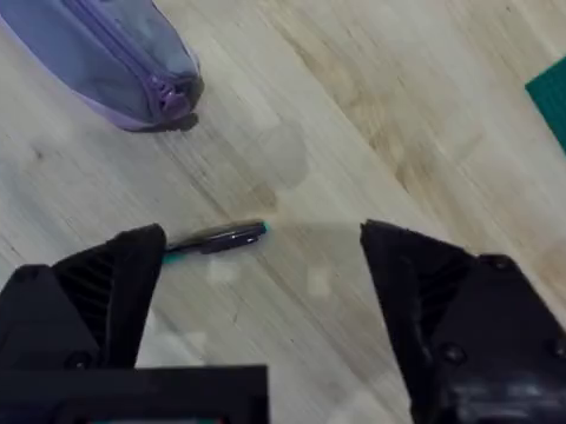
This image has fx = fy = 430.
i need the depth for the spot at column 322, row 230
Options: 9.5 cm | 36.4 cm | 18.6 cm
36.4 cm
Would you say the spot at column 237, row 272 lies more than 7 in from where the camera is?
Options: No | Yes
Yes
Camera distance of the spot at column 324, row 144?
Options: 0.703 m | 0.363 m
0.363 m
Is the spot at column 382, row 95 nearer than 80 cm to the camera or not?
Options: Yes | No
Yes
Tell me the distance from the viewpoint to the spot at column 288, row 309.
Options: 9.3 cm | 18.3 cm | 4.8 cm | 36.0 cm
36.0 cm
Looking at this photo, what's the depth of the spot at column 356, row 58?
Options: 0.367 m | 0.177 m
0.367 m
